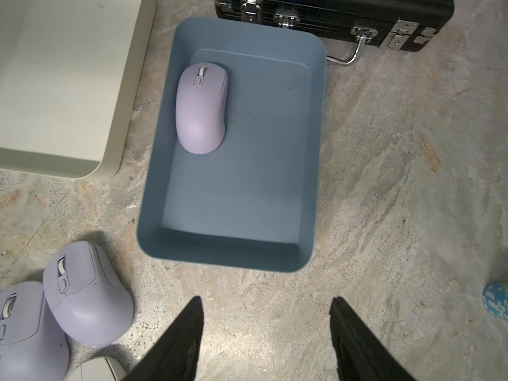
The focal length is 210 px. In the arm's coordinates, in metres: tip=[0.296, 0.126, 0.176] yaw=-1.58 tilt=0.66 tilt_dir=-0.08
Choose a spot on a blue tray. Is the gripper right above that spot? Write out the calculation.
Blue tray: at (228, 207)
Going straight down, the gripper lands at: (257, 267)
Offset right in the picture ≈ -0.037 m
Offset up in the picture ≈ 0.063 m
Picture right, in the arm's axes = (cos(yaw), sin(yaw)) = (cos(-1.58), sin(-1.58)) = (-0.009, -1.000)
Picture up, in the arm's axes = (-sin(yaw), cos(yaw)) = (1.000, -0.009)
Move = offset right * picture right + offset up * picture up = -0.037 * (-0.009, -1.000) + 0.063 * (1.000, -0.009) = (0.063, 0.036) m
Target = tip + move = (0.296, 0.126) + (0.063, 0.036) = (0.359, 0.162) m
Length of the move = sqrt(0.063^2 + 0.036^2) = 0.073 m
Lined up (within 0.02 m)? 0.073 >= 0.02, so no
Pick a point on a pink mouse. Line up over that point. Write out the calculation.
Pink mouse: at (202, 83)
Going straight down, the gripper lands at: (257, 267)
Offset right in the picture ≈ -0.068 m
Offset up in the picture ≈ 0.195 m
Picture right, in the arm's axes = (cos(yaw), sin(yaw)) = (cos(-1.58), sin(-1.58)) = (-0.009, -1.000)
Picture up, in the arm's axes = (-sin(yaw), cos(yaw)) = (1.000, -0.009)
Move = offset right * picture right + offset up * picture up = -0.068 * (-0.009, -1.000) + 0.195 * (1.000, -0.009) = (0.196, 0.066) m
Target = tip + move = (0.296, 0.126) + (0.196, 0.066) = (0.492, 0.192) m
Length of the move = sqrt(0.196^2 + 0.066^2) = 0.207 m
Lined up before moving (within 0.02 m)? 0.207 >= 0.02, so no
